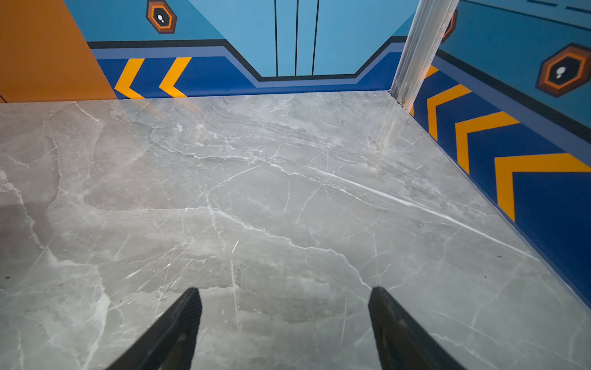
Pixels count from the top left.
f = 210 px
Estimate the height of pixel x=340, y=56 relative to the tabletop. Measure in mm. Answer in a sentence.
Pixel x=340, y=56 is 47 mm above the tabletop.
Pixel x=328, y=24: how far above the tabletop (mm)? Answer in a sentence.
Pixel x=328, y=24 is 96 mm above the tabletop.
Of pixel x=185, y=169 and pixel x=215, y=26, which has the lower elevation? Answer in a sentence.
Of pixel x=185, y=169 and pixel x=215, y=26, pixel x=185, y=169 is lower.
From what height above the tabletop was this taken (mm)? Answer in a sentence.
The camera is 181 mm above the tabletop.
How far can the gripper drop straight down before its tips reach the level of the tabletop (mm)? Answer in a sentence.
The fingertips are 78 mm off the tabletop.
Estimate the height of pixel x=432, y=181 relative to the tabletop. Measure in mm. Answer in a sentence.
Relative to the tabletop, the height of pixel x=432, y=181 is 0 mm.
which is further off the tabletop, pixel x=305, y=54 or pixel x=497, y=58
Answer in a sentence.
Of pixel x=305, y=54 and pixel x=497, y=58, pixel x=497, y=58 is higher.
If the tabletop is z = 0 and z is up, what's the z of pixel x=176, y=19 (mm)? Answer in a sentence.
Measured up from the tabletop, pixel x=176, y=19 is at 104 mm.
